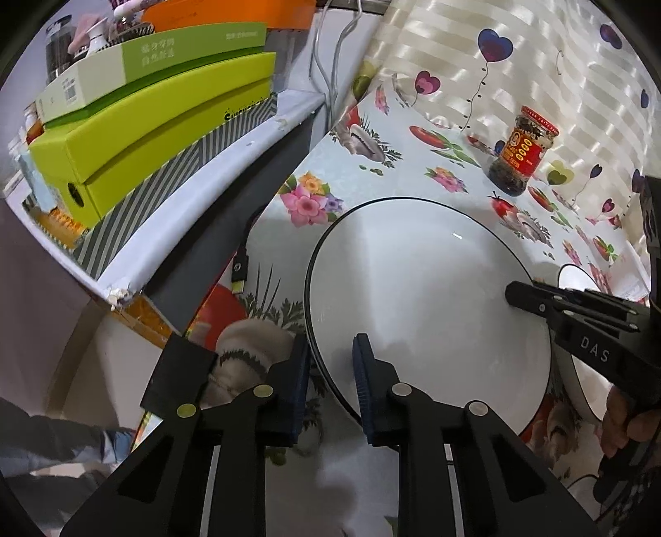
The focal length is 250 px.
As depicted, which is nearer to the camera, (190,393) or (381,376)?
(381,376)

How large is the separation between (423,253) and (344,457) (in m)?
0.146

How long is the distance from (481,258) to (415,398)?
15.4 centimetres

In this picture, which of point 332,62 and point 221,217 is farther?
point 332,62

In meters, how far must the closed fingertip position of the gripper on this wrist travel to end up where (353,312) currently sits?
0.026

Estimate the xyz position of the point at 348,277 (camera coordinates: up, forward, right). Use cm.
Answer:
(0.0, 15.3, 1.2)

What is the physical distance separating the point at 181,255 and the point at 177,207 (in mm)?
52

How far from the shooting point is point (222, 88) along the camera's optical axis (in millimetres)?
182

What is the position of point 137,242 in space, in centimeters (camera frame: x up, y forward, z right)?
(2.8, 16.0, -15.3)

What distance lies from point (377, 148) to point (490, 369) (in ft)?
0.850

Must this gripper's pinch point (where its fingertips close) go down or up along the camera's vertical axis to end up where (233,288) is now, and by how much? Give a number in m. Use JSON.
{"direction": "up", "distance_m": 0.028}

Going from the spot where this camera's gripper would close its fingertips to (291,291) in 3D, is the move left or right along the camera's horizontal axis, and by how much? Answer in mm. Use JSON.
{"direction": "left", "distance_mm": 22}

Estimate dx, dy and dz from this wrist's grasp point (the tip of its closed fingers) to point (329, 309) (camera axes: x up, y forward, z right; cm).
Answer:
(1.8, 0.7, 0.1)

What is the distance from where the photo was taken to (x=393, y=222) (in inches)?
6.99

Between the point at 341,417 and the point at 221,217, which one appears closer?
the point at 341,417

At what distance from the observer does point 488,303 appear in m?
0.168

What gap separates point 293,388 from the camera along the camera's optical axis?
3.21 inches

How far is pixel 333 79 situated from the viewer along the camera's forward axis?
38.6 cm

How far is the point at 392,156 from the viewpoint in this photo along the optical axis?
27.2cm

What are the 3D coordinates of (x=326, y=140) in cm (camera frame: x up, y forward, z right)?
(13.3, 22.1, -0.2)

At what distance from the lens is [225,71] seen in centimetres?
17.2

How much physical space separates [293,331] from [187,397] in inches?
2.83

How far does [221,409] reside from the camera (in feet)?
0.225

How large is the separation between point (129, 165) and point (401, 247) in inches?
8.38

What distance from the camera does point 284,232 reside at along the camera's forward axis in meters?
0.175

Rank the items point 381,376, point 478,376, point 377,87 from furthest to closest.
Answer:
point 377,87 > point 478,376 > point 381,376

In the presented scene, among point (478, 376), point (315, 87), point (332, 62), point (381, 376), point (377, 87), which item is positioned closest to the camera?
point (381, 376)
